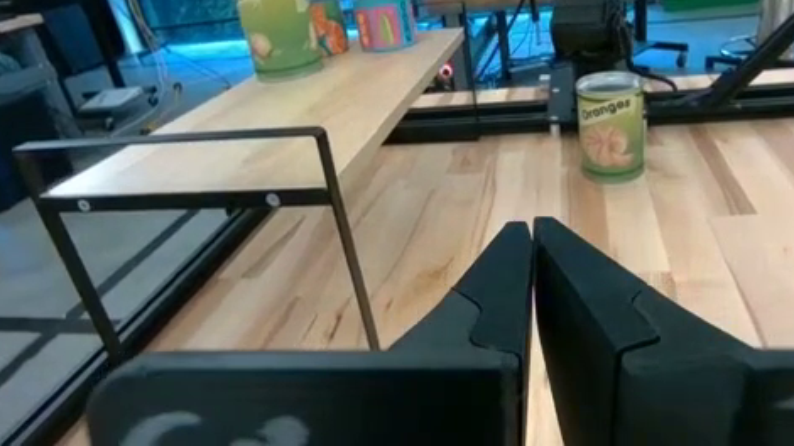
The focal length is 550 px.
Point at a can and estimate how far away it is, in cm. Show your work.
Location: (609, 90)
Edges: (608, 73), (616, 181)
Span in the image = sqrt((616 - 608)^2 + (181 - 73)^2) = 108 px
Physical span ≈ 11.1 cm
Distance from the camera = focal length * physical span / span in the image = 550 * 11.1 / 108 = 56.5 cm
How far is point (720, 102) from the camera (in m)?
0.675
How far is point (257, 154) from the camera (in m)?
0.353
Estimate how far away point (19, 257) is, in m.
2.252
